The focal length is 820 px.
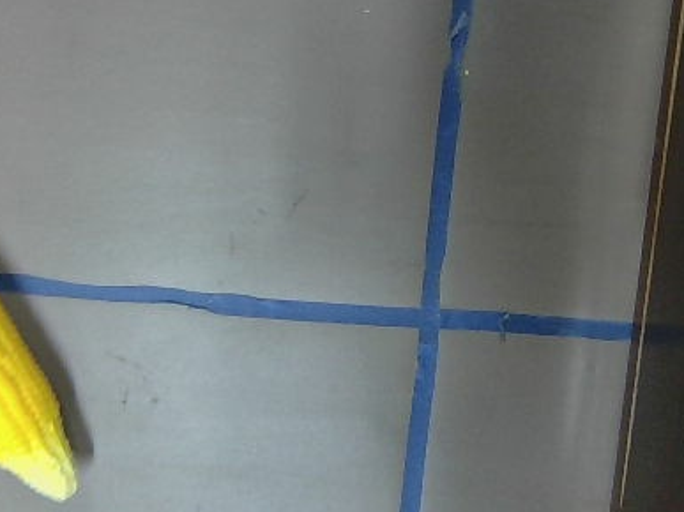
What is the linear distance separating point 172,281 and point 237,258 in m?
0.034

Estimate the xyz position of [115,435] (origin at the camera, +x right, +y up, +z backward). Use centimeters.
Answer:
(-11.4, -9.0, -41.1)

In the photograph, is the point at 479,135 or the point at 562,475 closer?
the point at 479,135

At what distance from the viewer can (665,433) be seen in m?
0.370

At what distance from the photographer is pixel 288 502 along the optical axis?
41.8 cm

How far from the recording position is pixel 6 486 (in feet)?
1.357

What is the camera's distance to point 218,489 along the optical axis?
0.416 m

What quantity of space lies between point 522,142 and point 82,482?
277 mm

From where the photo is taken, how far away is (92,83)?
15.25 inches

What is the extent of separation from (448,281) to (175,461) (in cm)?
16.4

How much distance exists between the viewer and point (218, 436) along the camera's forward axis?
1.354 ft

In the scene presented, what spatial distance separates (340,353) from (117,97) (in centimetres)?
16.4

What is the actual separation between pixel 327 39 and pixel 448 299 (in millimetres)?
138

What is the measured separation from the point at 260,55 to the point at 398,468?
216mm

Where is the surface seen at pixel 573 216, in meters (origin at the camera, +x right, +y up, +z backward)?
(0.113, 0.019, -0.401)

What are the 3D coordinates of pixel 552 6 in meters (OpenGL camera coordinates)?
(0.099, 0.118, -0.387)

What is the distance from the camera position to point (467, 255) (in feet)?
1.321

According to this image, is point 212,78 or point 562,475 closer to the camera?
point 212,78

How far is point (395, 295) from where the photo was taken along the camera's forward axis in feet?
1.328

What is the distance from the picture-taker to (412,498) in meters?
0.419
